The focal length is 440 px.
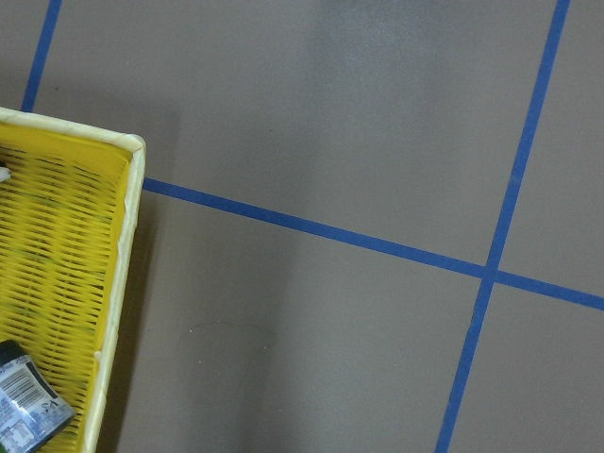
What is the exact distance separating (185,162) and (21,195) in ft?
0.440

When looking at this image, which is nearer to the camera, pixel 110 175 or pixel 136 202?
pixel 136 202

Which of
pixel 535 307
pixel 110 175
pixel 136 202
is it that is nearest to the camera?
pixel 136 202

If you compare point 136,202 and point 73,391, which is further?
point 73,391

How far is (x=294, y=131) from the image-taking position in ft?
1.167

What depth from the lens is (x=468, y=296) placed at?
0.354 metres

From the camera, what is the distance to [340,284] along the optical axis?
13.97 inches

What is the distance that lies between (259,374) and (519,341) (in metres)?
0.213

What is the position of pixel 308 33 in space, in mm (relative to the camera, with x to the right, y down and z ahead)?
(5, -156, 356)

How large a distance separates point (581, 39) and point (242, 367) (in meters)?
0.384

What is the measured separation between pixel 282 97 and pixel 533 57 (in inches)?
8.14

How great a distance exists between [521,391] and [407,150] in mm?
217

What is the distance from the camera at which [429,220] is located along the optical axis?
0.354m

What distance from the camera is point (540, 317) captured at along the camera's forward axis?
35.3 cm

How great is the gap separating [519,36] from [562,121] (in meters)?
0.078

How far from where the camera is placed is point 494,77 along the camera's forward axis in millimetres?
353

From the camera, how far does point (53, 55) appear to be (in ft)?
1.177

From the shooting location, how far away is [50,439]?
0.328m

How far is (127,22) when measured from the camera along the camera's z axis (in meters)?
0.358

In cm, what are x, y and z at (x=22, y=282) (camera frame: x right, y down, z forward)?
(-22.5, 4.6, 34.9)

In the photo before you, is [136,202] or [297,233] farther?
[297,233]

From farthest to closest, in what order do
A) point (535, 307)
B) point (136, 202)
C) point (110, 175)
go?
point (535, 307) > point (110, 175) > point (136, 202)

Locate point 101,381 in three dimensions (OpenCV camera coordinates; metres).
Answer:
(-0.130, 0.102, 0.282)
